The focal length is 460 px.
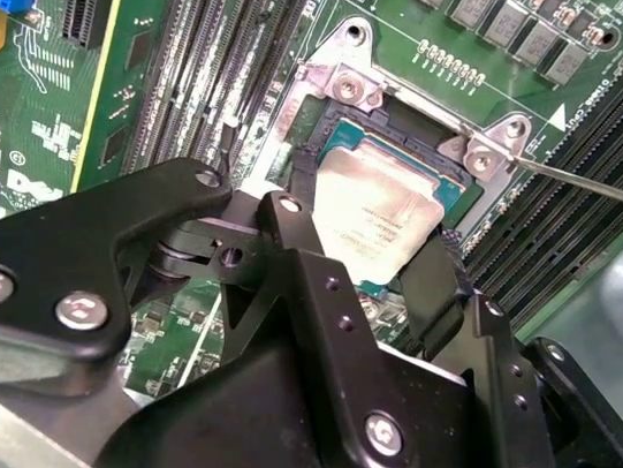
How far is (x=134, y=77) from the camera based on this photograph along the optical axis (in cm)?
12.6

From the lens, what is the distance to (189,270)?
0.10 m

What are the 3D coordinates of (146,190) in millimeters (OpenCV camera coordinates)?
(-32, -8, 92)

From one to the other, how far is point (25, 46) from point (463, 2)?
125mm

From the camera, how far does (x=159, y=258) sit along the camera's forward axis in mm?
101

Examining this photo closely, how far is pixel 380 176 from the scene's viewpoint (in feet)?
0.45

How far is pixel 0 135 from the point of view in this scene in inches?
6.09

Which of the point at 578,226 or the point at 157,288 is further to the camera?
the point at 578,226

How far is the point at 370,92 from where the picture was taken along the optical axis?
130 millimetres

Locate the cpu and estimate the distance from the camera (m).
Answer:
(372,216), 0.143 m

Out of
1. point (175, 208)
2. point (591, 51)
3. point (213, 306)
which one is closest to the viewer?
point (175, 208)

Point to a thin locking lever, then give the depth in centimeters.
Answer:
[610,190], 10.1 centimeters

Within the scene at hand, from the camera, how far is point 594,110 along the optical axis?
132mm

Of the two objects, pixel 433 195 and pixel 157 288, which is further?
pixel 433 195

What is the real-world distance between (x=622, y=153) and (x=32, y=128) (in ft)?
0.61

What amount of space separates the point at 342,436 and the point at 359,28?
0.11 meters

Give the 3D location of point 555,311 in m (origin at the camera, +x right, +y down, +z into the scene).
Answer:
(0.095, 0.030, 0.172)

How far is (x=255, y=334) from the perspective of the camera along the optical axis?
0.09 metres

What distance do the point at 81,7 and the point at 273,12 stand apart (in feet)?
0.16
